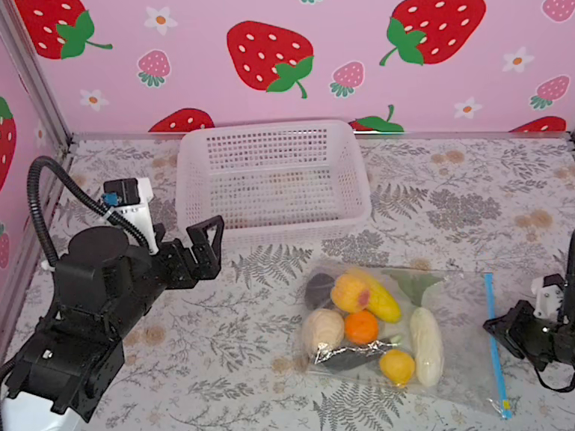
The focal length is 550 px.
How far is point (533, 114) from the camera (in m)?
1.240
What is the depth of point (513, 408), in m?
0.865
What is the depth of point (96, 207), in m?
0.594
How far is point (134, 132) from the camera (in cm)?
129.0
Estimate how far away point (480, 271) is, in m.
1.020
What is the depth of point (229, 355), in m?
0.920
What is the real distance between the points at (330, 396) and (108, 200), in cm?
49.5
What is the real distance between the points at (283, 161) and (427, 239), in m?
0.337
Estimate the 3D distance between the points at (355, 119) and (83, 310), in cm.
85.2
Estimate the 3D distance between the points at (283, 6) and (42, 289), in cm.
68.9
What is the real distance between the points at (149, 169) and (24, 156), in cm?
24.6
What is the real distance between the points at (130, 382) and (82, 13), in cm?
68.2
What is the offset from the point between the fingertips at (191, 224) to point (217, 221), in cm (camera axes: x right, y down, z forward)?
4.0, -0.6, -3.3
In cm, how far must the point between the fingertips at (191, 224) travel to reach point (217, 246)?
7.2
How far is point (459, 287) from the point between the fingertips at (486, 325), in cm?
8.7
